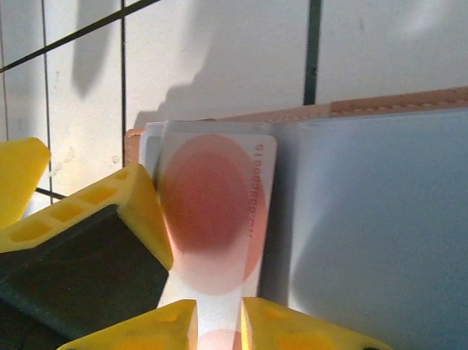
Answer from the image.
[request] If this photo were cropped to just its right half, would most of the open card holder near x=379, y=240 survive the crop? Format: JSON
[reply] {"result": "yes"}
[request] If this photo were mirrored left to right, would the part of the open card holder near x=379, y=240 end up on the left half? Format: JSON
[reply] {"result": "yes"}
